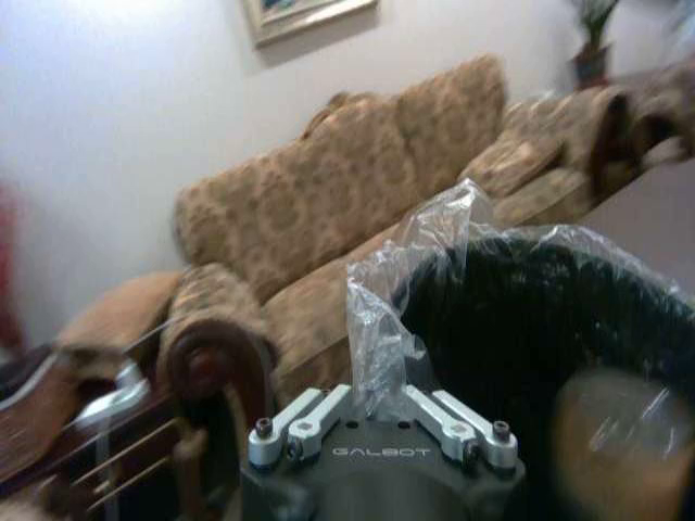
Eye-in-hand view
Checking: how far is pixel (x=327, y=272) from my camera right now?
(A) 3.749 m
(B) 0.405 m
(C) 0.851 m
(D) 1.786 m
D
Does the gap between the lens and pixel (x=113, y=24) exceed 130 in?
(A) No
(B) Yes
A
